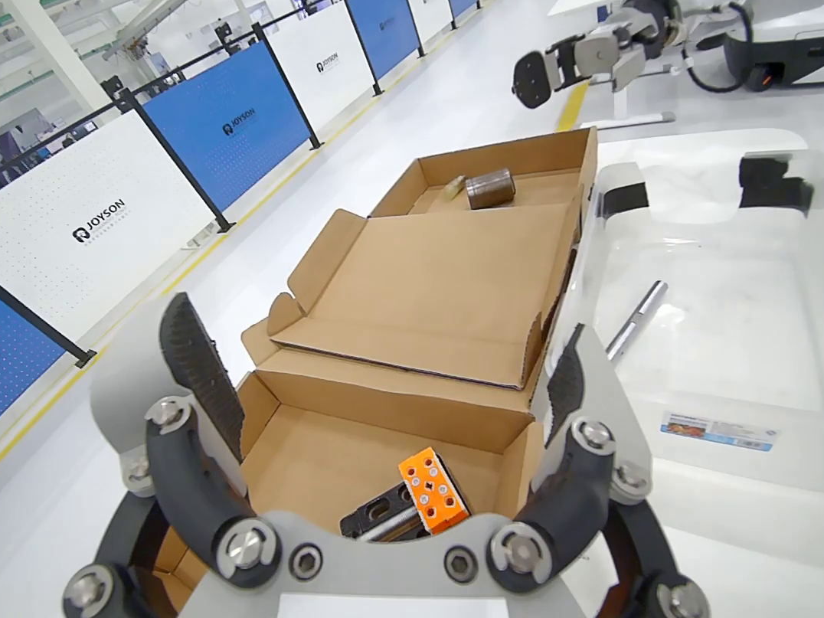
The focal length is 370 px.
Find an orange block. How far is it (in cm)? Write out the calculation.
Position in the image: (439, 505)
Endpoints: (413, 500), (451, 481)
Apparent span = √((451 − 413)² + (500 − 481)²) = 42 px
True span ≈ 3.2 cm
Distance from the camera = focal length × true span ÷ apparent span = 370 × 3.2 ÷ 42 = 28.2 cm
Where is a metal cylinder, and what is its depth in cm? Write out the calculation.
Position in the image: (494, 188)
Endpoints: (468, 196), (514, 183)
Apparent span = √((514 − 468)² + (196 − 183)²) = 48 px
True span ≈ 6.7 cm
Distance from the camera = focal length × true span ÷ apparent span = 370 × 6.7 ÷ 48 = 51.6 cm
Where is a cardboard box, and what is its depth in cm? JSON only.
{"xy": [429, 286], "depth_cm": 44.5}
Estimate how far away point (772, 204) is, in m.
0.34
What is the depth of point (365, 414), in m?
0.38
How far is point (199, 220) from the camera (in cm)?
296.7
